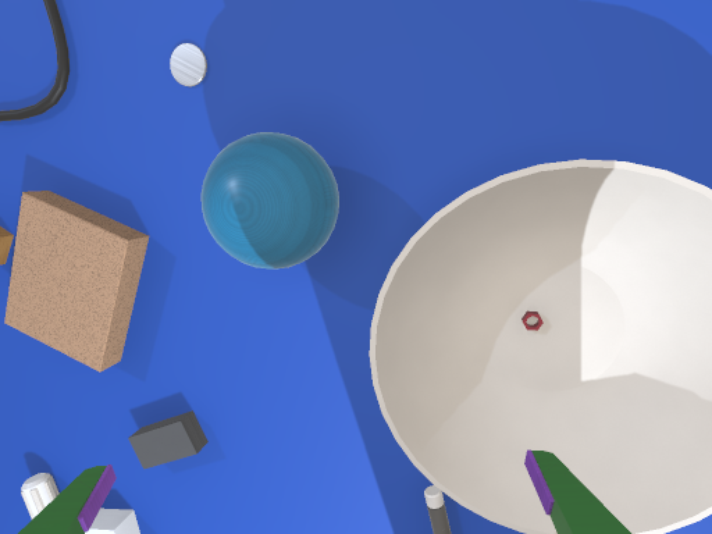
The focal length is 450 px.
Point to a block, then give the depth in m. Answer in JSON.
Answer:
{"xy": [168, 440], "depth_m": 0.325}

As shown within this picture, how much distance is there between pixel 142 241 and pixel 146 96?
94 mm

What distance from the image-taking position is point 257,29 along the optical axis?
262 mm

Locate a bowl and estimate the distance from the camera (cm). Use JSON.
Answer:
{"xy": [588, 352], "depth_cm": 25.2}

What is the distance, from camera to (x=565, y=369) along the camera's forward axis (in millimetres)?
257

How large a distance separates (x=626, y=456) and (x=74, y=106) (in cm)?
39.7

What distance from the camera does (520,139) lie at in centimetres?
24.1

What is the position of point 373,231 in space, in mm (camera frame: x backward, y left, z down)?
(-271, -10, -21)

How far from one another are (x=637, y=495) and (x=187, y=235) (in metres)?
0.298

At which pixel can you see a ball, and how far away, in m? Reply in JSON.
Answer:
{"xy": [270, 200], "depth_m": 0.208}

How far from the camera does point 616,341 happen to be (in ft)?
0.810

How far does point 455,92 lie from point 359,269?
114mm

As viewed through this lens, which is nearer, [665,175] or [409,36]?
[665,175]

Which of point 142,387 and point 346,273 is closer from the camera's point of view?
point 346,273

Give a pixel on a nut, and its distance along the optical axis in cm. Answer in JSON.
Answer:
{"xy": [534, 326], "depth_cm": 25.3}

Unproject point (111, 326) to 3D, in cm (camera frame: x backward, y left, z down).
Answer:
(-31.0, 16.8, 4.1)

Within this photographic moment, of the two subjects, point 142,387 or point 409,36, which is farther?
point 142,387

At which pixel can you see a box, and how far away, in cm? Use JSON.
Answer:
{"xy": [74, 278], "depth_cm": 30.6}

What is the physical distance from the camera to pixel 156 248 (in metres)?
0.311

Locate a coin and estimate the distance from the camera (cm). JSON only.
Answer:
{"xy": [188, 64], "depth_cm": 27.5}

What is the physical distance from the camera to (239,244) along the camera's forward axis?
0.219 metres

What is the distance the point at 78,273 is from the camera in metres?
0.305

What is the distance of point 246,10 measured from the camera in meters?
0.262
